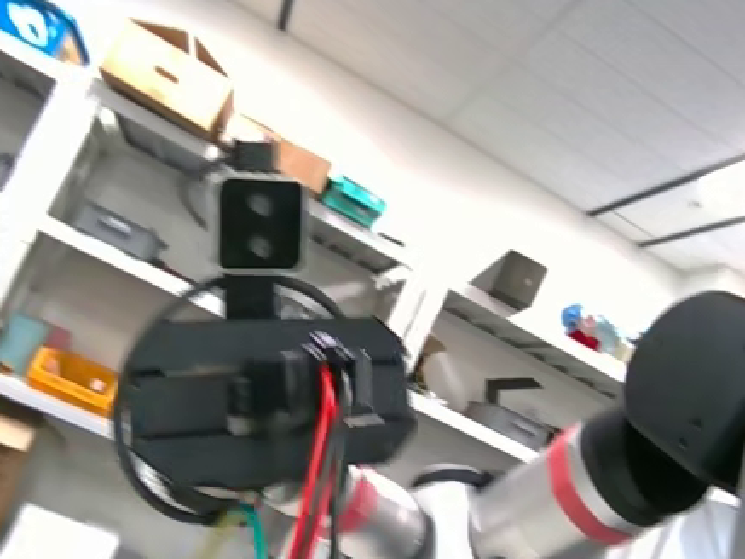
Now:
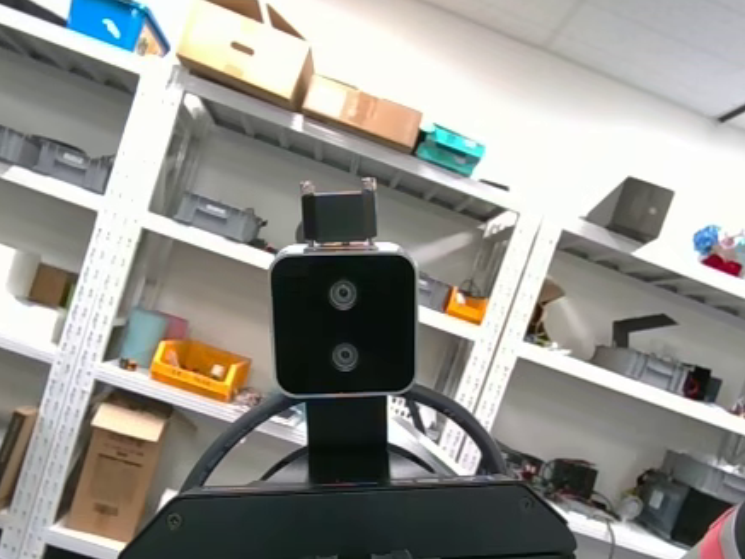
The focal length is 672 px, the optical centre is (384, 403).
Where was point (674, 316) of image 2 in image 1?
[539, 380]
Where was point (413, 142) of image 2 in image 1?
[321, 189]
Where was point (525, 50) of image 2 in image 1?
[429, 126]
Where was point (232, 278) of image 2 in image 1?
[124, 295]
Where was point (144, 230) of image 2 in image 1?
[39, 233]
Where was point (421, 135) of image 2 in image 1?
[329, 184]
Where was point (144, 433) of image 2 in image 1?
[9, 440]
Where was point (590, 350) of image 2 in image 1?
[464, 404]
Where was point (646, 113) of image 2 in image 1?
[529, 198]
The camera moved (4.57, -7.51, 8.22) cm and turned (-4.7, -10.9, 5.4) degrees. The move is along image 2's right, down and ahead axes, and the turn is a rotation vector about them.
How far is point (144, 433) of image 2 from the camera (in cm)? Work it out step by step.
Match in image 1: (9, 440)
Lens distortion: small
Without the rotation = (9, 440) rotated by (4.7, 10.9, -5.4) degrees = (165, 411)
Shift in y = 411 - 433 = -22 px
Pixels from centre = 411 - 403 = 8 px
Depth = (focal length * move down - pixels from centre * move ahead) / shift = (672 * (-7.51) - 8 * 8.22) / (-22) = (-5046.72 - 65.76) / (-22) = -5112.48 / (-22) = 232.4 cm
